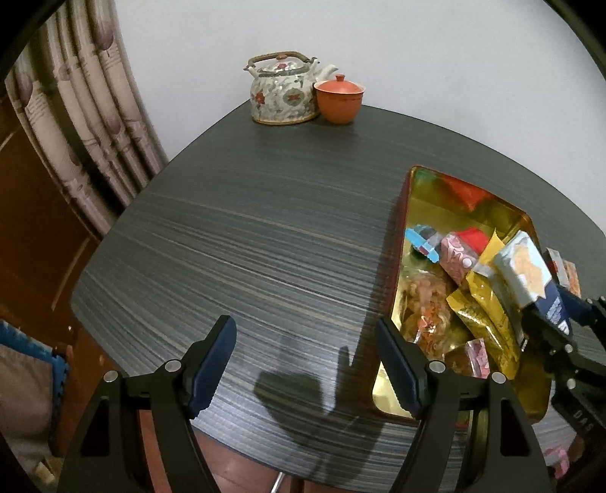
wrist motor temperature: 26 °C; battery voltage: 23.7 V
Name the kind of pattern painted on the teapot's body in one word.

Floral

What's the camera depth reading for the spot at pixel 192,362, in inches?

Somewhere near 2.9 in.

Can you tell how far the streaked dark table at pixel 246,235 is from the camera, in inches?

Approximately 9.4 in.

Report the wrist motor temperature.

26 °C

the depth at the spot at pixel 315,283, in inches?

That's 8.1 in.

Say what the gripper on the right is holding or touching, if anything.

A small blue and white box

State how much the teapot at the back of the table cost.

Can't tell from the photo

